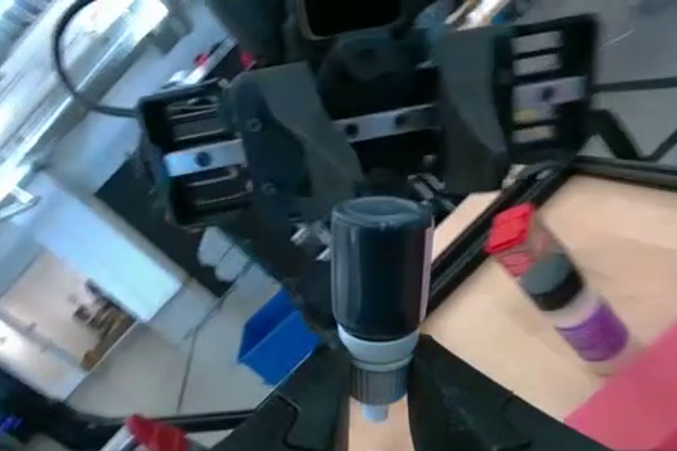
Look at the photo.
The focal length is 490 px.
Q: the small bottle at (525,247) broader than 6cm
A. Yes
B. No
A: B. No
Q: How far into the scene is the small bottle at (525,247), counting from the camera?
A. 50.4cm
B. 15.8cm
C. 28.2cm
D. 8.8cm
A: A. 50.4cm
